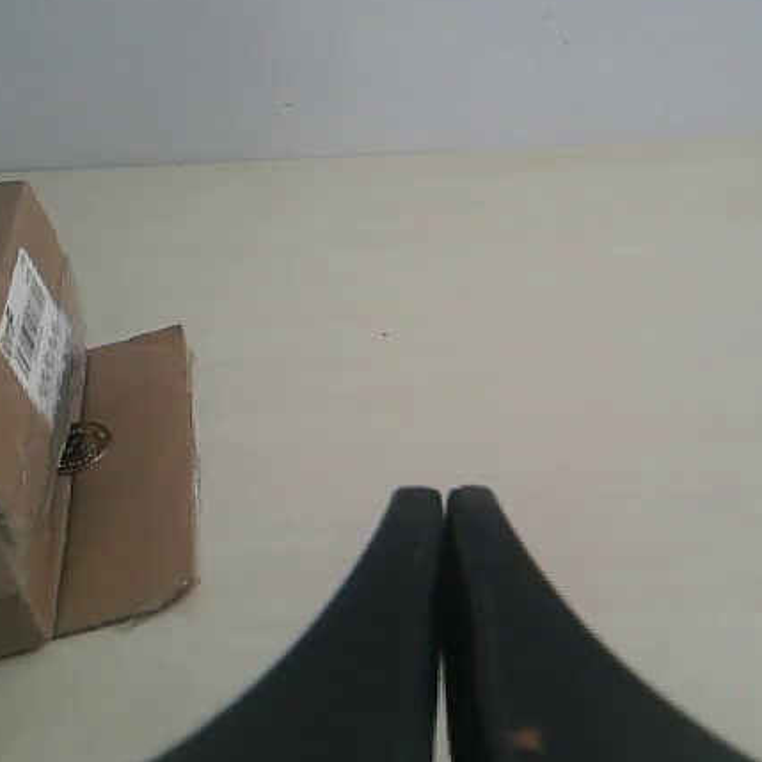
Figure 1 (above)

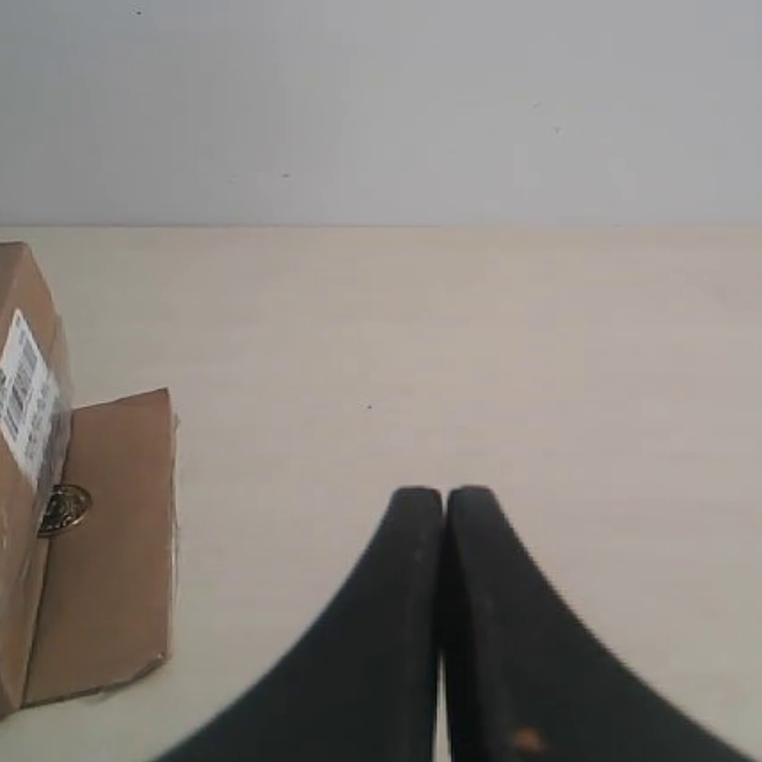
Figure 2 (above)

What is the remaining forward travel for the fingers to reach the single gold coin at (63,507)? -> About 24.1cm.
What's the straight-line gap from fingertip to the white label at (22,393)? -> About 28.8cm.
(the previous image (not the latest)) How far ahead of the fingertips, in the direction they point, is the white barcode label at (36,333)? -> About 23.0cm.
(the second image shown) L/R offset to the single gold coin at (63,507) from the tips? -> Left 16.6cm.
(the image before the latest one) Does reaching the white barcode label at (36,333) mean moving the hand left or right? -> Left.
